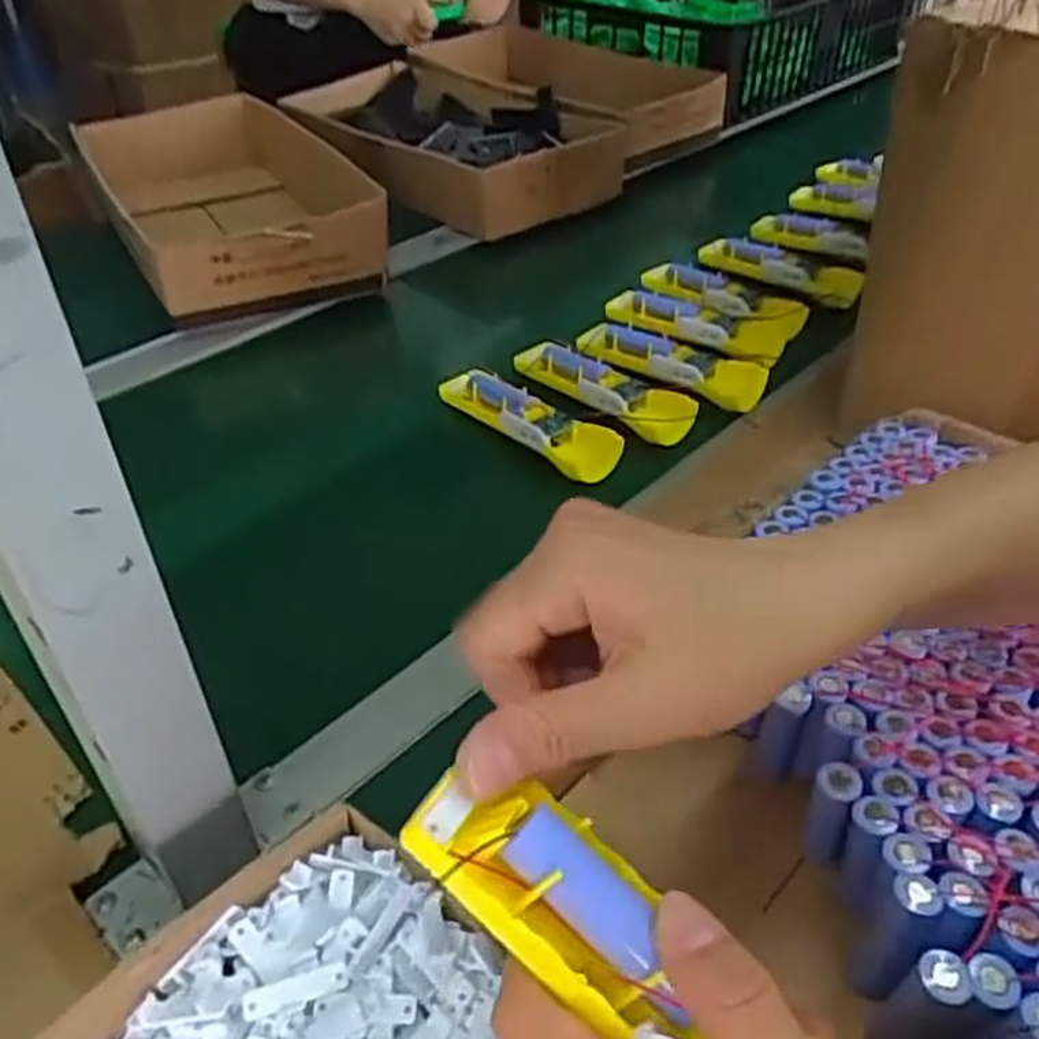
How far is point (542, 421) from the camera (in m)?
0.662
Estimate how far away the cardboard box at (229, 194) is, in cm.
89.5
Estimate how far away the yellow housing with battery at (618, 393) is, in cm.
70.7
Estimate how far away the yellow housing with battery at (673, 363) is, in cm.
73.5
